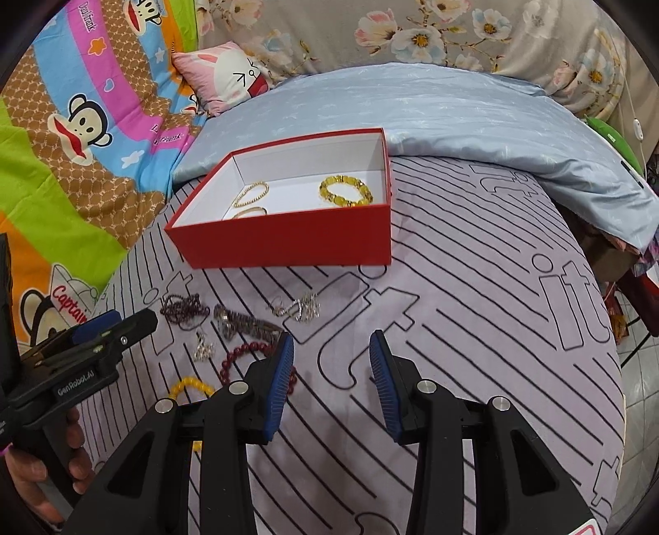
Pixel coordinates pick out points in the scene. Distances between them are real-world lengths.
- dist the point at x=209, y=392 to the point at x=509, y=226?
- roughly 33.1 centimeters
- how much farther is the point at x=509, y=226 compared to the point at x=410, y=345
- roughly 4.9 centimeters
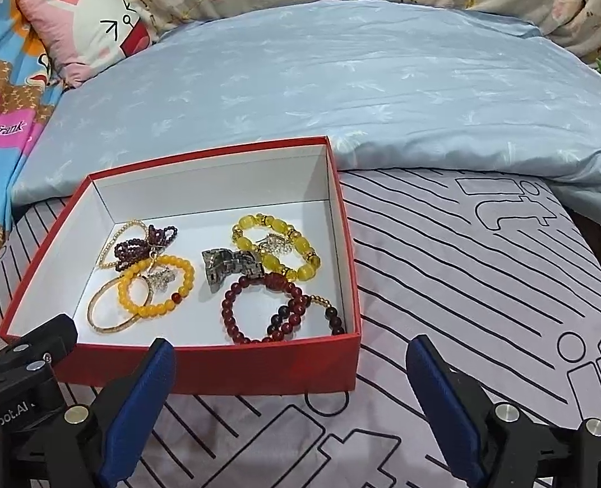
- dist the point at x=177, y=348 to the point at x=326, y=179?
- roughly 20.0 centimeters
- how much farther is the point at x=326, y=179 compared to the point at x=509, y=378
- roughly 12.2 centimeters
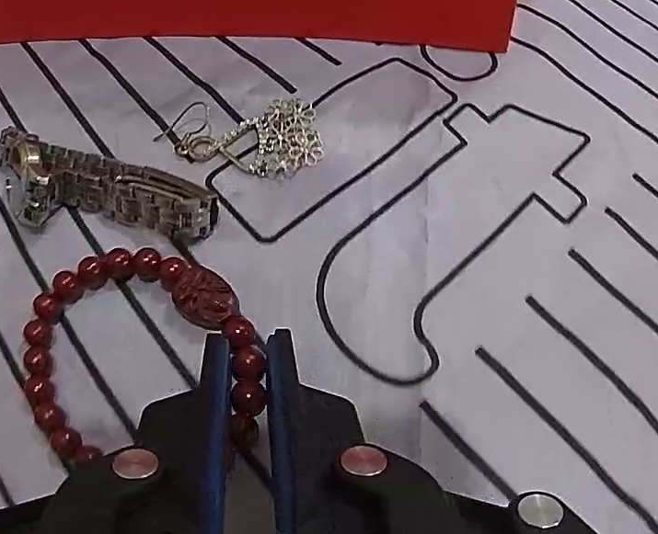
- dist the point at x=230, y=230 to the point at x=305, y=32?
- roughly 7.6 centimeters
- how much farther is the point at x=292, y=193 compared to the point at x=390, y=419
- roughly 2.7 centimeters
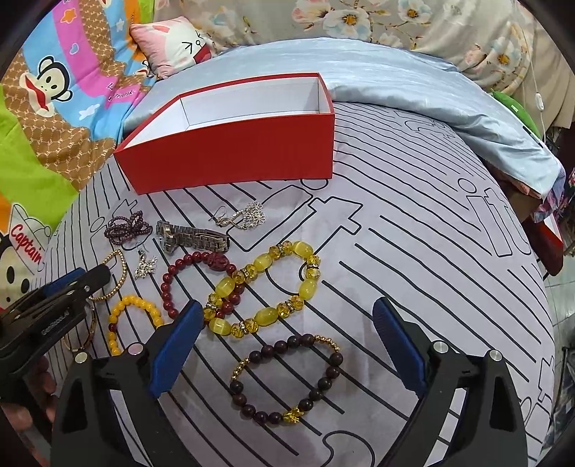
- dist the point at x=276, y=324 to the point at x=306, y=335?
- roughly 2.1 centimeters
- how much farther is the point at x=237, y=63 compared to the point at x=330, y=300
- roughly 38.6 centimeters
